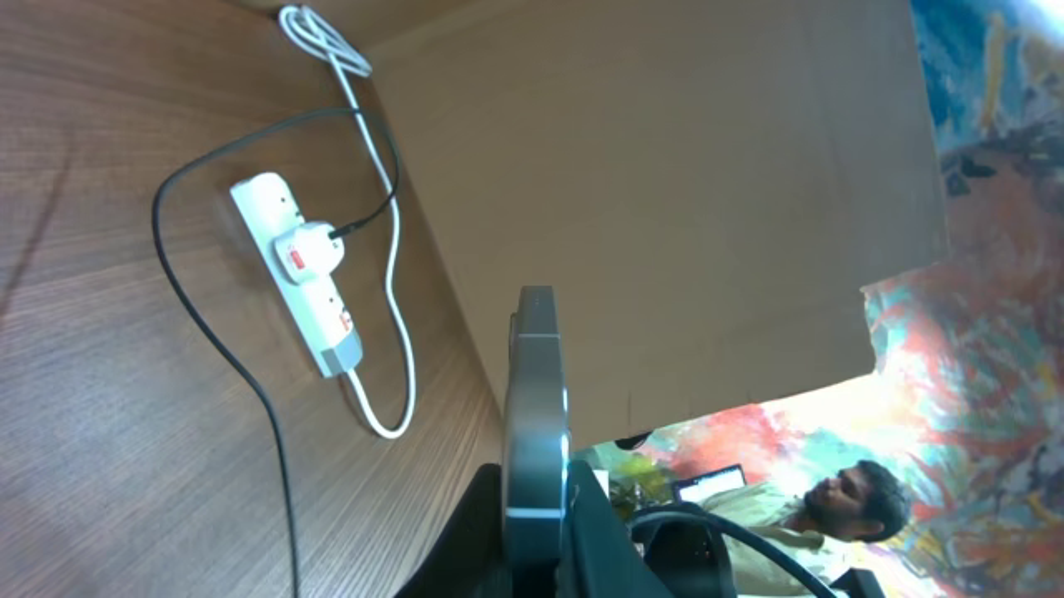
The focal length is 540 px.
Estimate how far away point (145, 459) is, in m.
0.337
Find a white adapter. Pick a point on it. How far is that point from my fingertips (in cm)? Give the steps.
Where the fingertips would meet: pixel (527, 490), depth ≈ 9.5 cm
White adapter: pixel (301, 251), depth ≈ 47.5 cm
Forward = object depth - fingertip depth = 47.5 - 9.5 = 38.0 cm
Right of the fingertips ≈ -20.3 cm
Down from the fingertips ≈ -7.7 cm
Distance = √(forward² + right² + down²) = √(38.0² + (-20.3)² + (-7.7)²) = 43.8 cm
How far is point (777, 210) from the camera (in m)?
0.826
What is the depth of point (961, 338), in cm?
216.8
